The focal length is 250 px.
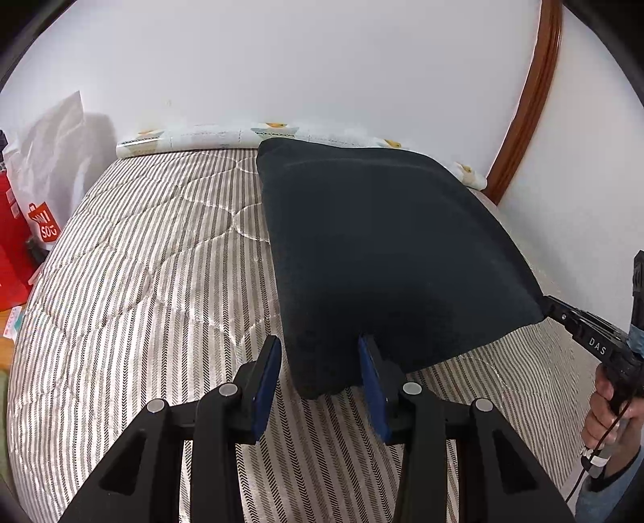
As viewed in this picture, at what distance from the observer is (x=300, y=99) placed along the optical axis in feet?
1.239

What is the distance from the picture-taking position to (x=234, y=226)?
251mm

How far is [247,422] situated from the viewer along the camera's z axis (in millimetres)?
66

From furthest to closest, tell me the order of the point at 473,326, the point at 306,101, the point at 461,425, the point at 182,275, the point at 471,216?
the point at 306,101, the point at 471,216, the point at 182,275, the point at 473,326, the point at 461,425

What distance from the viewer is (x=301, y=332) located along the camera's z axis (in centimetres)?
13.6

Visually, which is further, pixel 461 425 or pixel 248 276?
pixel 248 276

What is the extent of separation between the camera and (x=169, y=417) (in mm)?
62

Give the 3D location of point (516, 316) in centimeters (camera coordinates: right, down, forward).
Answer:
(17.2, 3.2, 16.3)

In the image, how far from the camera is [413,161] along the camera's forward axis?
29.0cm

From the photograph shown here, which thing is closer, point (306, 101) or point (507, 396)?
point (507, 396)

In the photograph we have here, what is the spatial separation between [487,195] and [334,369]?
32.39 inches

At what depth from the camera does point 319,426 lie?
5.47 inches

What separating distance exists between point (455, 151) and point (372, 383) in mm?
683

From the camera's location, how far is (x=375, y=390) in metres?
0.082

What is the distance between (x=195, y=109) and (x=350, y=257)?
42.3cm

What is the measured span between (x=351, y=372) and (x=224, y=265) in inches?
5.74

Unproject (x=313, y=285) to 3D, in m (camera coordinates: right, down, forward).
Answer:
(-0.003, 0.004, 0.151)

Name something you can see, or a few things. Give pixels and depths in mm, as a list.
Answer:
- dark garment [387,250]: 174 mm
- striped mattress [153,258]: 200 mm
